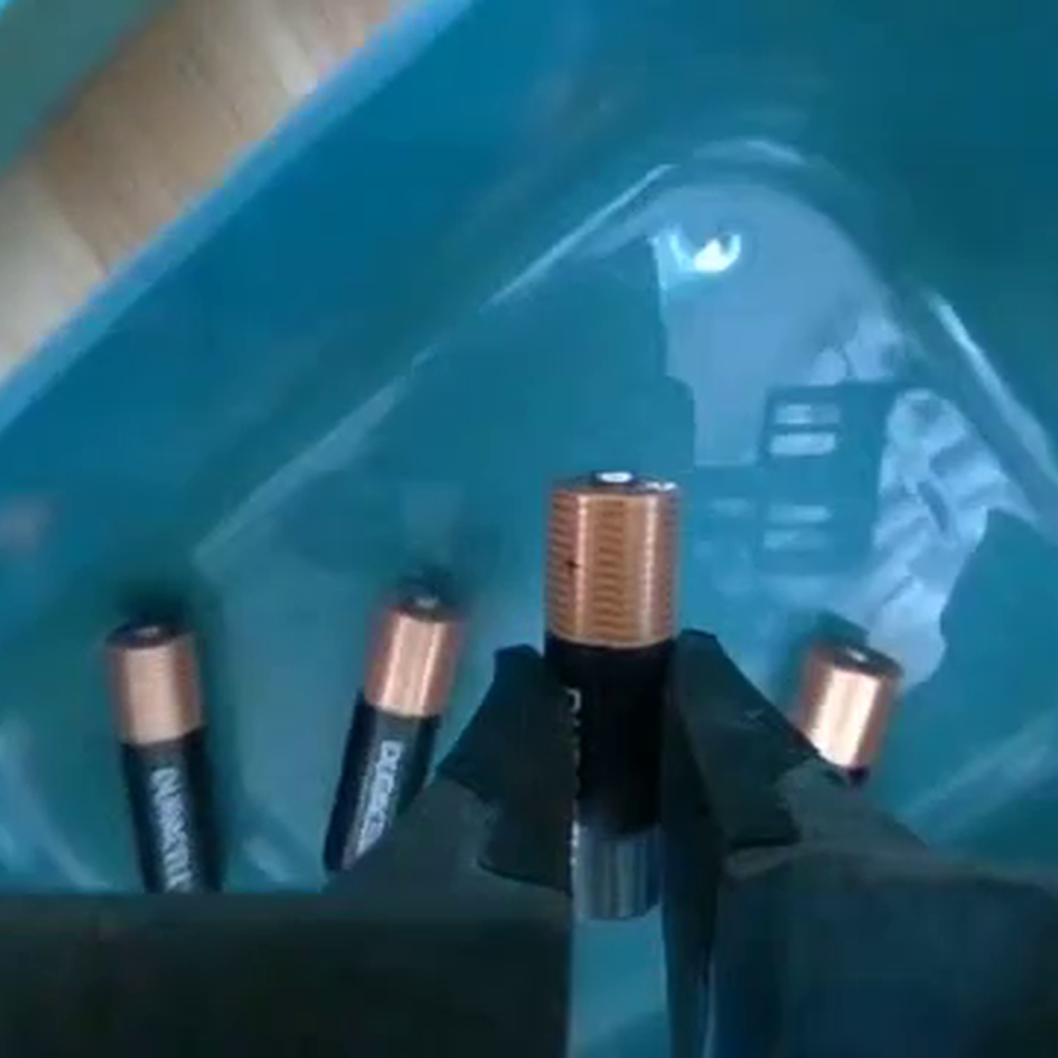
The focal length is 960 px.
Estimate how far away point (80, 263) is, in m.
0.149
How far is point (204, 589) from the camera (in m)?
0.156
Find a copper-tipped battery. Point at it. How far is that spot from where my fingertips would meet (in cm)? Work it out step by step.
Where the fingertips would meet: pixel (563, 704), depth ≈ 10.9 cm
Copper-tipped battery: pixel (609, 633), depth ≈ 9.7 cm
Forward = object depth − fingertip depth = 9.7 − 10.9 = -1.2 cm
Right of the fingertips ≈ 0.4 cm
Down from the fingertips ≈ -0.9 cm
Distance = √(forward² + right² + down²) = √((-1.2)² + 0.4² + (-0.9)²) = 1.6 cm
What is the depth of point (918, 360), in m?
0.139
